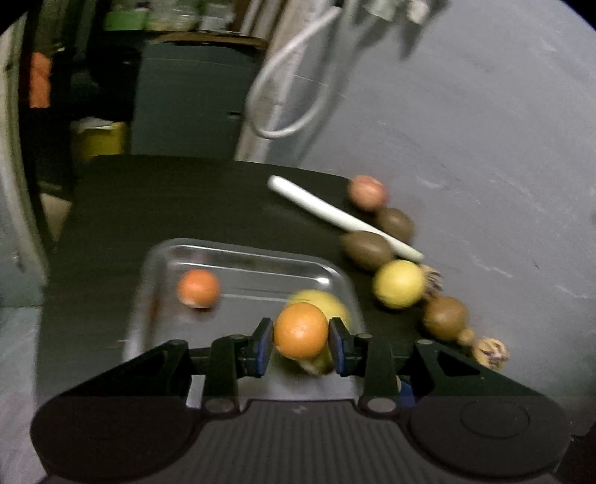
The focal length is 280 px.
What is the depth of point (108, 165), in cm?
31.3
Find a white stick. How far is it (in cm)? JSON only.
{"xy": [343, 220], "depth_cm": 38.0}
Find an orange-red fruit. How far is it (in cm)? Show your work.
Position in the image: (198, 289)
Opposite edges: (196, 310), (200, 269)
Span in pixels = √((200 - 196)² + (310 - 269)²) = 41 px
True span ≈ 3.4 cm
Distance from the camera = focal length × true span / span in pixels = 280 × 3.4 / 41 = 23.2 cm
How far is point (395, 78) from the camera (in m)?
0.414
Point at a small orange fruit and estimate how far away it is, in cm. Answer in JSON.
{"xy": [301, 330], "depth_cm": 14.8}
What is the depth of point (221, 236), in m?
0.300
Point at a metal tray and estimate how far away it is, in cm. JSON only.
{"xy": [244, 250], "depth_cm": 27.6}
